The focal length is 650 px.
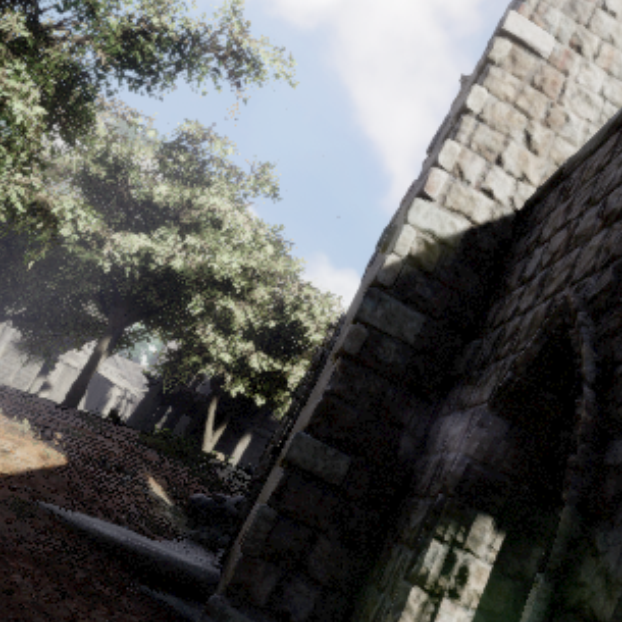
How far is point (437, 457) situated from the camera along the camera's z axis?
5676 millimetres

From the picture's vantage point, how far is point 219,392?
27640mm

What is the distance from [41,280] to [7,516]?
14.8 metres

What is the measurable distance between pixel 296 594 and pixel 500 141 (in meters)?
5.45

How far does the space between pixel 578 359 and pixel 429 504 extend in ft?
7.09

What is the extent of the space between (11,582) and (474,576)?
3.96 meters

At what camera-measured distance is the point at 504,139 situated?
7.60 metres

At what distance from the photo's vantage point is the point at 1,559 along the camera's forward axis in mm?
6497

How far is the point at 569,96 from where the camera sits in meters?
7.85

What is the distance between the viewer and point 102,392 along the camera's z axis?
50387 mm

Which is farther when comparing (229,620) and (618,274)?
(229,620)

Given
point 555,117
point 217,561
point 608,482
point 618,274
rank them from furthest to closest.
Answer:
1. point 217,561
2. point 555,117
3. point 618,274
4. point 608,482

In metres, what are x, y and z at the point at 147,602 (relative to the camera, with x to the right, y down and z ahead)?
(-1.64, 3.08, 7.28)

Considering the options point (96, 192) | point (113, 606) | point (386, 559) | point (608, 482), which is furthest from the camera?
point (96, 192)

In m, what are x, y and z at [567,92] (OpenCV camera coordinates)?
(3.27, -2.77, 7.86)

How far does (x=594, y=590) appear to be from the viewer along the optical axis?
7.99 feet

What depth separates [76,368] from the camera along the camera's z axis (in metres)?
43.5

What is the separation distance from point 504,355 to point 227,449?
95.4 feet

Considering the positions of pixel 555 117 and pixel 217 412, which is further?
pixel 217 412

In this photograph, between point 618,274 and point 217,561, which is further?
point 217,561

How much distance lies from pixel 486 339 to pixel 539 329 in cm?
167

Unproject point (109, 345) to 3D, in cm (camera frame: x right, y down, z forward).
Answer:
(-539, 99, 1957)

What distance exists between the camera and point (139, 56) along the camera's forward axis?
8.64 meters
